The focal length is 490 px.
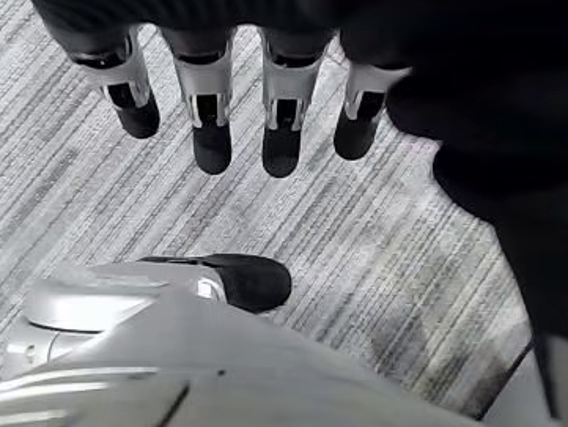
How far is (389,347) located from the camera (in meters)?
0.57

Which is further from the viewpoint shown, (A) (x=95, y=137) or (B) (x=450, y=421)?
(A) (x=95, y=137)

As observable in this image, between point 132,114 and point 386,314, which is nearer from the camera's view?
point 132,114

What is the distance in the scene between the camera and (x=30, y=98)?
0.52m

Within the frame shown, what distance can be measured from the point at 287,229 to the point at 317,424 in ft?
1.47

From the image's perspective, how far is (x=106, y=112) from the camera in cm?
53.4

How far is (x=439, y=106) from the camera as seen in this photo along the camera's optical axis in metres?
0.07

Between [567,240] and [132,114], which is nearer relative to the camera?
[567,240]

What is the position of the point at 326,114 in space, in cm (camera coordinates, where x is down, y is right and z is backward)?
(-11.5, 4.9, -58.3)

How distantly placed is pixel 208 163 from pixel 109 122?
0.36m

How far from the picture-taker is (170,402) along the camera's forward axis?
0.13 m

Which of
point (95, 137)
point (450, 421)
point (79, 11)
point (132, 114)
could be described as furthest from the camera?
point (95, 137)

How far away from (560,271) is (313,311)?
0.50 metres

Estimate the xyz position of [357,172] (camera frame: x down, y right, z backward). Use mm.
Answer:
(-48, 87, -590)

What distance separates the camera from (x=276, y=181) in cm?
56.6

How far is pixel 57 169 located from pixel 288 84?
447 mm

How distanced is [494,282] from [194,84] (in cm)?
53.5

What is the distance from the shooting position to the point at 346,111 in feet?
0.55

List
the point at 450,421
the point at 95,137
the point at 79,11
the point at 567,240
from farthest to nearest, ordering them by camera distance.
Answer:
the point at 95,137 > the point at 450,421 > the point at 79,11 > the point at 567,240

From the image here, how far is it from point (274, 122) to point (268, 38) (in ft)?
0.15

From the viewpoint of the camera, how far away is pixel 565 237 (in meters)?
0.07

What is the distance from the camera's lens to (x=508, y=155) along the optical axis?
6.4cm

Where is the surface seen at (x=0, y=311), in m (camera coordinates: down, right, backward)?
(0.102, -0.294, -0.495)
